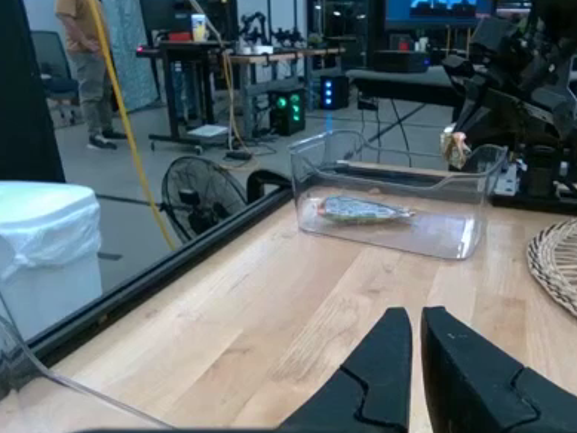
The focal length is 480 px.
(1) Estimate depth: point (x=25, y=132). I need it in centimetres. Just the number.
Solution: 216
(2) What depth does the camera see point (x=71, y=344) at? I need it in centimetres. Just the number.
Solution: 42
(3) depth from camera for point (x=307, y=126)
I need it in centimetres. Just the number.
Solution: 492
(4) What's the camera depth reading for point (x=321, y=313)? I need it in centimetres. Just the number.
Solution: 45
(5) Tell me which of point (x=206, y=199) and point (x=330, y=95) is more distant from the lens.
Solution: point (x=330, y=95)
